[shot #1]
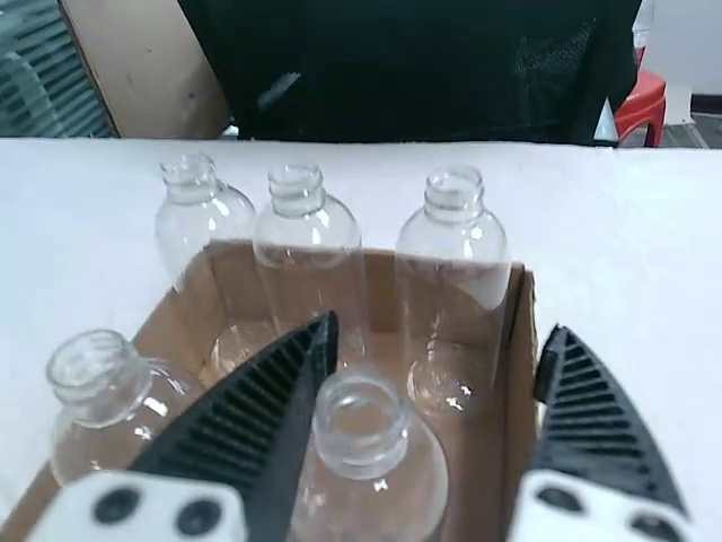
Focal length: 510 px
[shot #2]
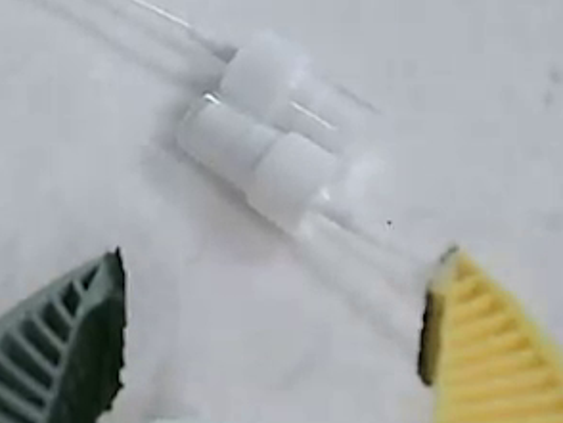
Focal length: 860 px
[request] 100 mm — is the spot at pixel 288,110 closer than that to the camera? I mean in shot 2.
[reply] No.
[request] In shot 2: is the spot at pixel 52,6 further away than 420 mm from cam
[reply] No.
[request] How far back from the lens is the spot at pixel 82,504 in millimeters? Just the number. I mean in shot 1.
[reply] 71
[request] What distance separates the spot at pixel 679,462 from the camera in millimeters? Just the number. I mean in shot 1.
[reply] 215
